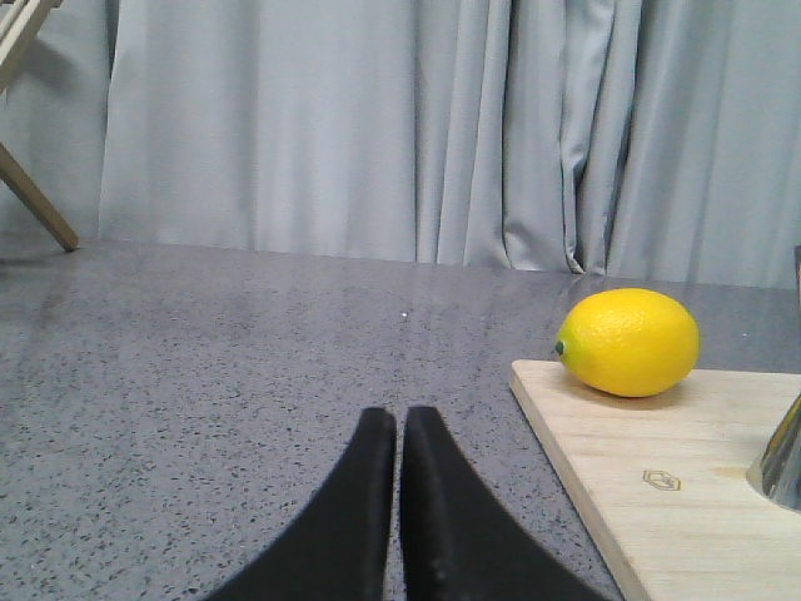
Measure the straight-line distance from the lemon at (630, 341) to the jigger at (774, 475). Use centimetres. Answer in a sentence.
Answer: The 3D distance between the lemon at (630, 341) and the jigger at (774, 475) comes to 9 centimetres.
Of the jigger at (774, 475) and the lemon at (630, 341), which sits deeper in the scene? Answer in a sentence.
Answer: Measured from the camera, the farther of the jigger at (774, 475) and the lemon at (630, 341) is the lemon.
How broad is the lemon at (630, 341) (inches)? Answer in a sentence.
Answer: From the image, the width of the lemon at (630, 341) is estimated at 3 inches.
